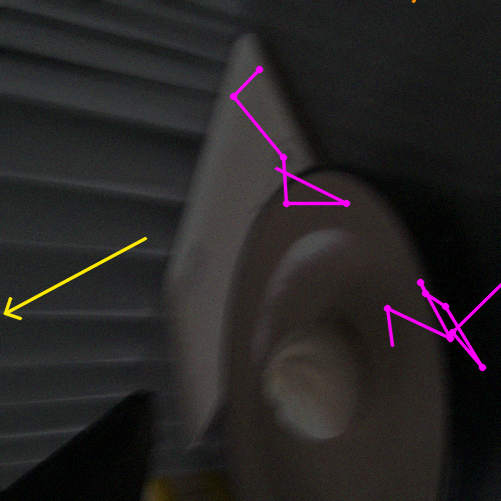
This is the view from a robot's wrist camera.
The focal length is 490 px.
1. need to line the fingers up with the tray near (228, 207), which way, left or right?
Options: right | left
left
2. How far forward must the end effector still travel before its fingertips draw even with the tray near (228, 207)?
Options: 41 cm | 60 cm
41 cm
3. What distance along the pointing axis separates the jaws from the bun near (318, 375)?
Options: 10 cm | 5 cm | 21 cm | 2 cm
10 cm
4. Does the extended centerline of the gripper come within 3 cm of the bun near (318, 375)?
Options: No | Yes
No
